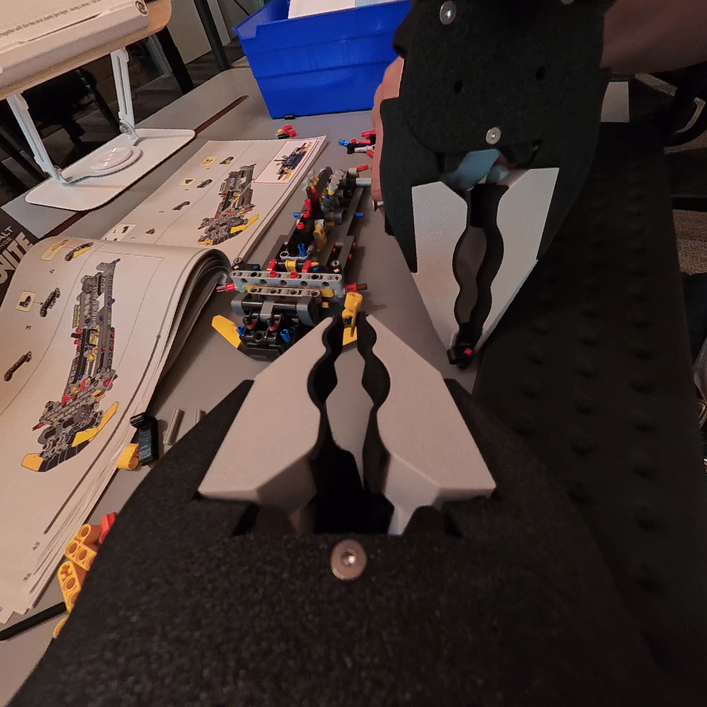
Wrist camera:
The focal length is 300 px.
Give the 3D distance separating the point at (580, 355) and the point at (321, 372).

around 14.9 cm

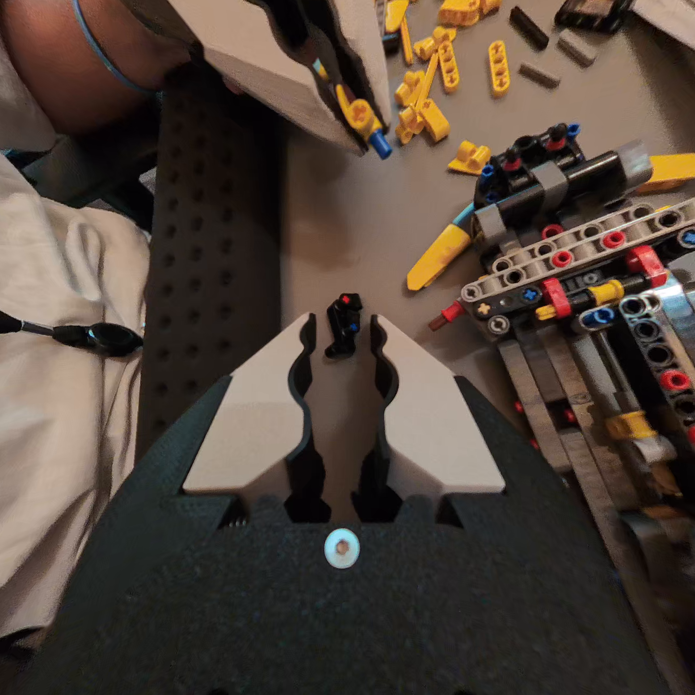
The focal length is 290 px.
Give the 3D distance separating the point at (692, 558) and the point at (48, 324).

around 34.0 cm

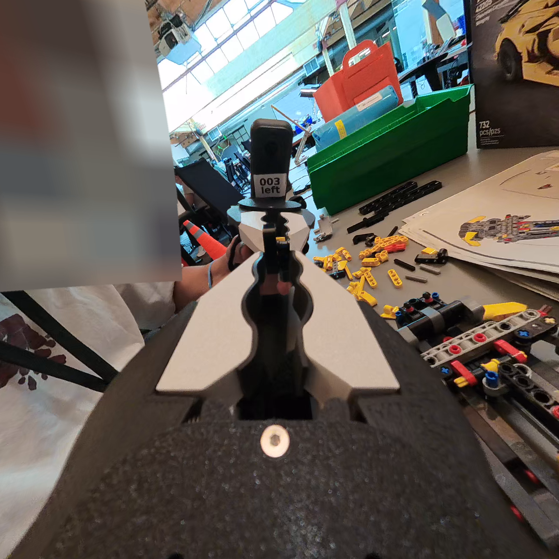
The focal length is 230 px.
Give the 3D distance separating the point at (107, 374) and the point at (328, 211).

around 45.6 cm

